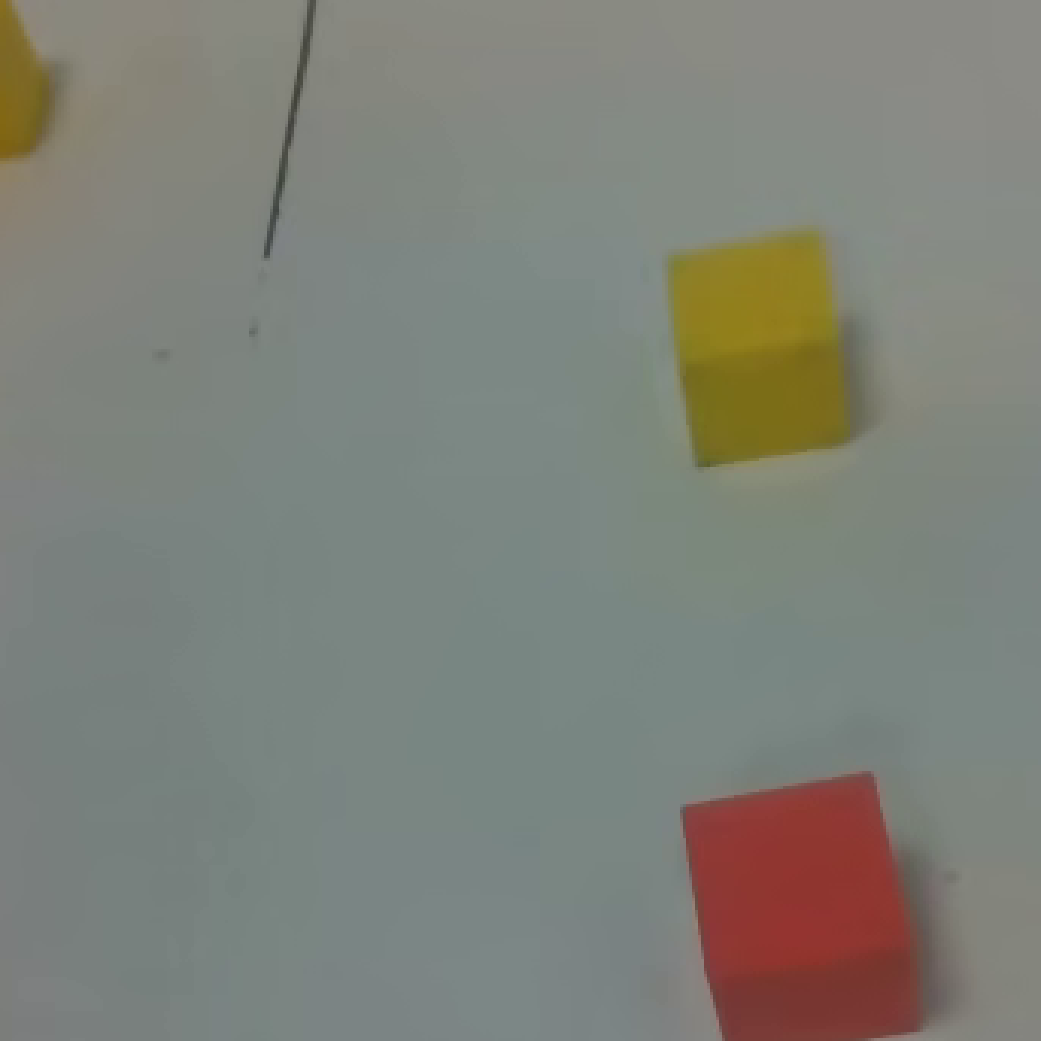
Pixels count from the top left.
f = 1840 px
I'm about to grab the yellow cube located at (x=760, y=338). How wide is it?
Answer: Roughly 4.1 centimetres
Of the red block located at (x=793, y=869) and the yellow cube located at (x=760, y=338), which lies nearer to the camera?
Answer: The red block
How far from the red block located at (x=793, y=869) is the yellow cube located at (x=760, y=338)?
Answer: Roughly 15.0 centimetres
